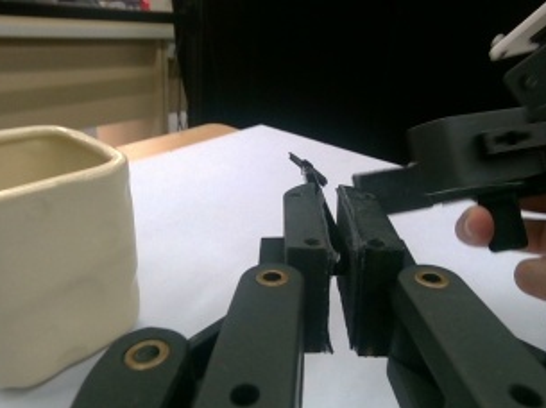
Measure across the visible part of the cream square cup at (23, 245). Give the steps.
Real size ≈ 13.3 cm
Opposite edges: (10, 129), (40, 381)
Size in pixels = √((40 − 10)² + (381 − 129)²) = 254 px
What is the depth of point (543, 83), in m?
0.179
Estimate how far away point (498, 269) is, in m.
0.340
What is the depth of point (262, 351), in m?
0.057
